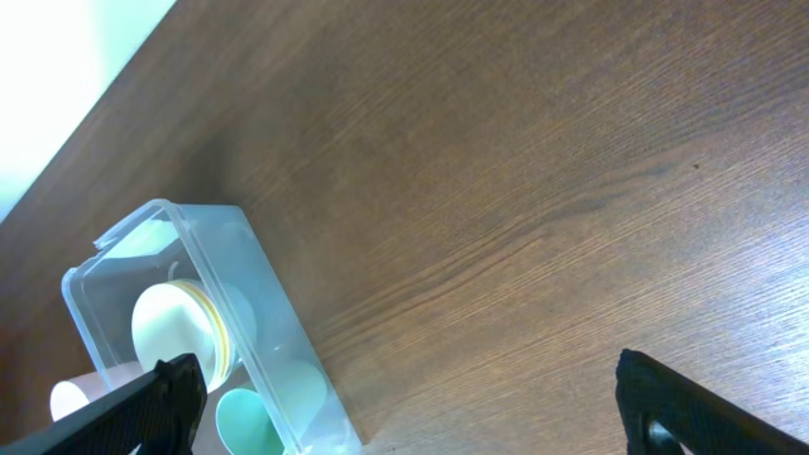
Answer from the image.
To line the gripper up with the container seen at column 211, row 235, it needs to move 178 mm to the left.
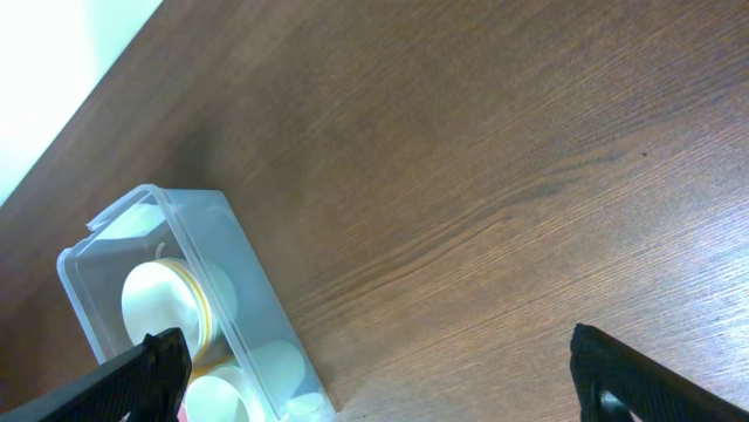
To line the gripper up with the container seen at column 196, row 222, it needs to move 177 mm to the left.
